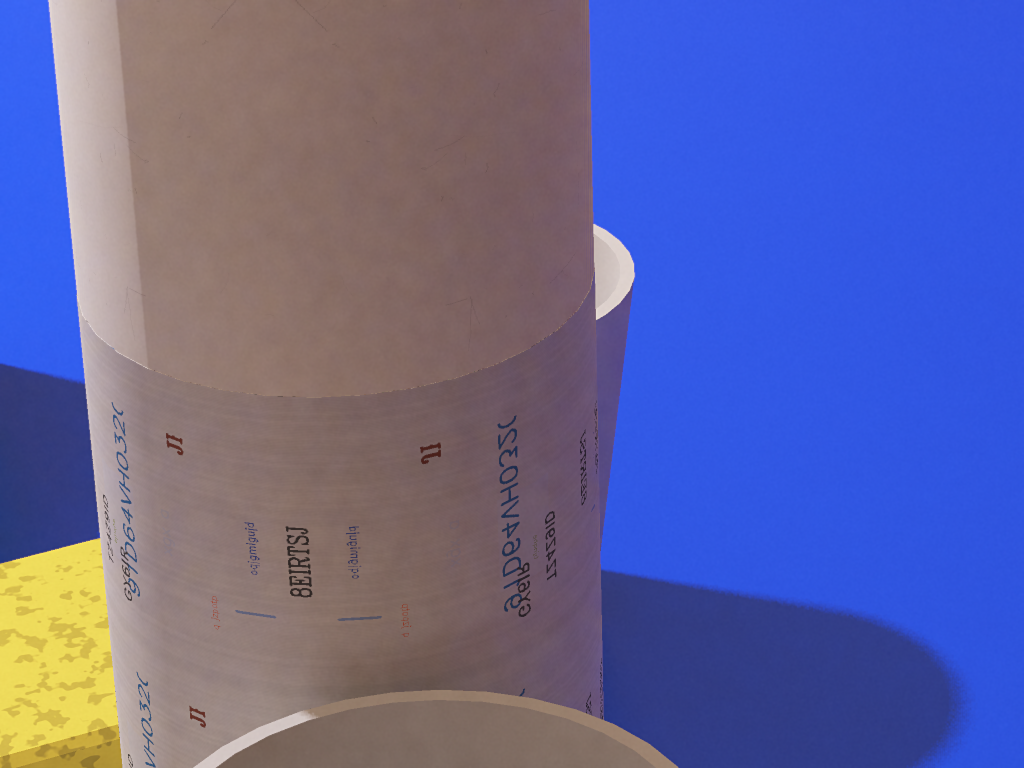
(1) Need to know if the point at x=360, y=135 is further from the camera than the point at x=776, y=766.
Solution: nope
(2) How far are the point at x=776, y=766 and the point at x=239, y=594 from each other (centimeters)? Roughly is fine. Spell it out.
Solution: nineteen centimetres
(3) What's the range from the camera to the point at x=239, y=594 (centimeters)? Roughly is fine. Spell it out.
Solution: sixty centimetres
